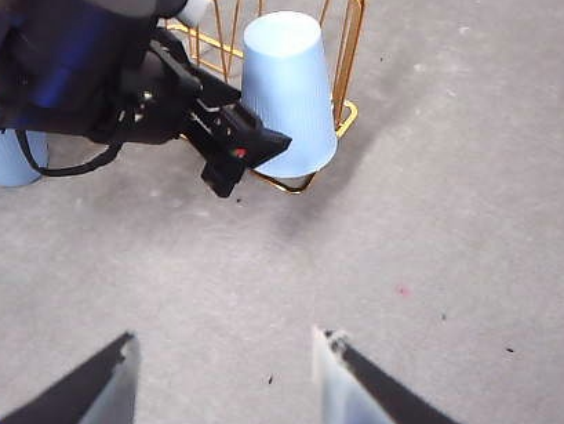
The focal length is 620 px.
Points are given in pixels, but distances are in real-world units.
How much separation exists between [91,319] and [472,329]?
11.54 inches

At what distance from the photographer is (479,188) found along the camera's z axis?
22.46 inches

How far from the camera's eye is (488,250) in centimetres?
53.4

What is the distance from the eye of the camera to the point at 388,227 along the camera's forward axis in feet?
1.766

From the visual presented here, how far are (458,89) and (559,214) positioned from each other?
161mm

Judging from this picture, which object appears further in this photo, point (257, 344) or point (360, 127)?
point (360, 127)

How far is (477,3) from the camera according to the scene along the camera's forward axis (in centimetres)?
72.1

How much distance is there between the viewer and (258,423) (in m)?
0.436

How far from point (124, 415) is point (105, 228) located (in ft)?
1.368

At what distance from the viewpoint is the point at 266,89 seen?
44.9 centimetres

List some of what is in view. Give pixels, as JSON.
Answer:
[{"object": "rack", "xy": [344, 22]}]

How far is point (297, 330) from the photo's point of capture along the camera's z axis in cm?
47.8

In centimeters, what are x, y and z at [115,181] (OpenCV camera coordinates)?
(-14.7, -2.7, 54.0)

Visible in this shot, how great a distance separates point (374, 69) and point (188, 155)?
0.218 m

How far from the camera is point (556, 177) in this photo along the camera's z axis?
1.921 feet

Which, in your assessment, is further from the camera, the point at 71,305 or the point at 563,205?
the point at 563,205

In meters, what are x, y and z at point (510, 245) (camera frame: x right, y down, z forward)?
(0.191, 0.028, 0.539)

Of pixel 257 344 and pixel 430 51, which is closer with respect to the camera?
pixel 257 344
